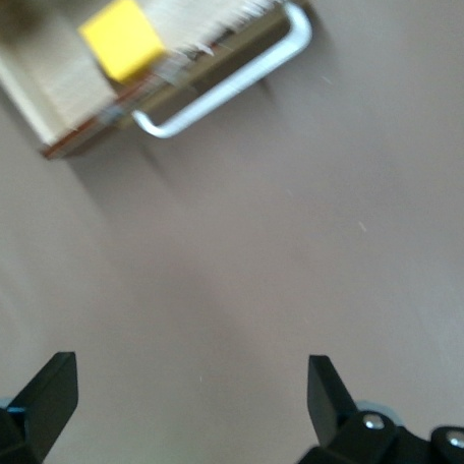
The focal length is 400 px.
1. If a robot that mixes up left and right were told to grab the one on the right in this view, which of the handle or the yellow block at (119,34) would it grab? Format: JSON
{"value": "the yellow block"}
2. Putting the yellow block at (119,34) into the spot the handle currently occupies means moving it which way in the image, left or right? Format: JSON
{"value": "right"}
